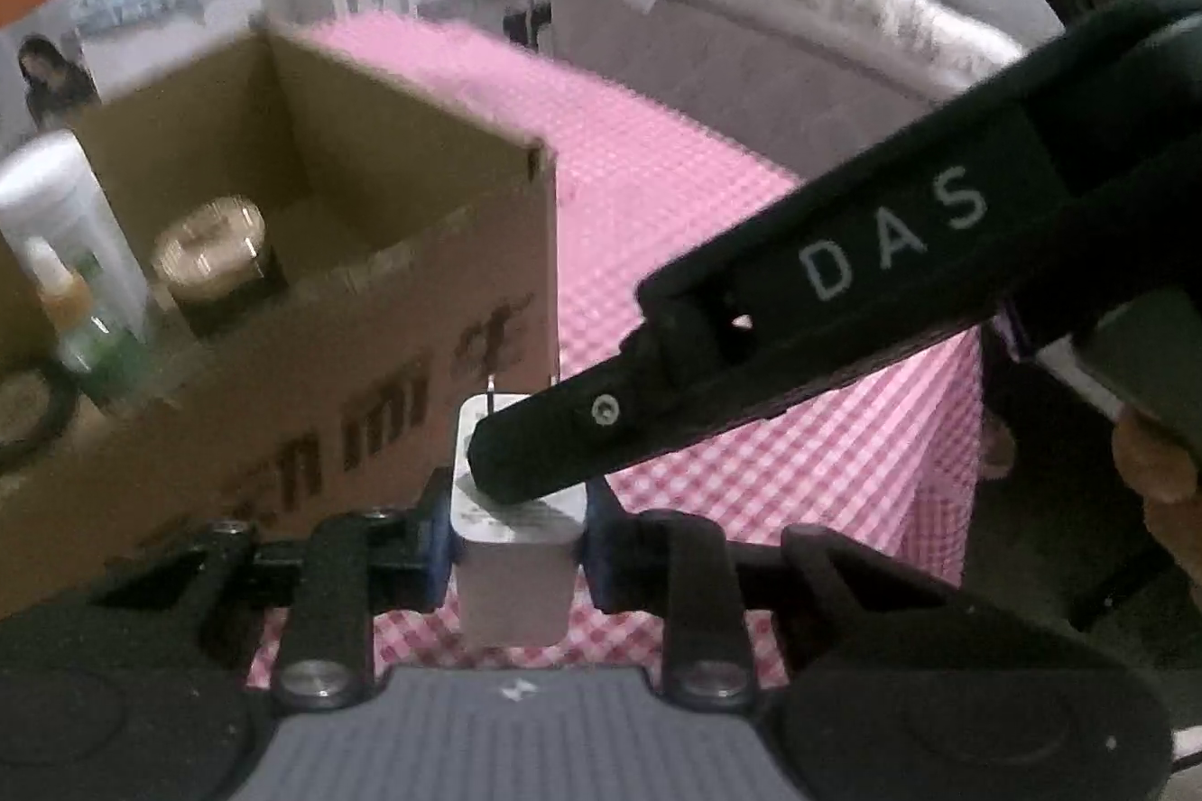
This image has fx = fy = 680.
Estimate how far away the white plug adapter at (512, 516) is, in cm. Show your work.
Real span ≈ 2.3 cm
Opposite edges: (449, 512), (583, 522)
Span in pixels = √((583 − 449)² + (522 − 512)²) = 134 px
Distance = focal length × real span / span in pixels = 680 × 2.3 / 134 = 11.7 cm
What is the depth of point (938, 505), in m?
0.349
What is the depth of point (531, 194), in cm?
17.9
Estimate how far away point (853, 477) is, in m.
0.216
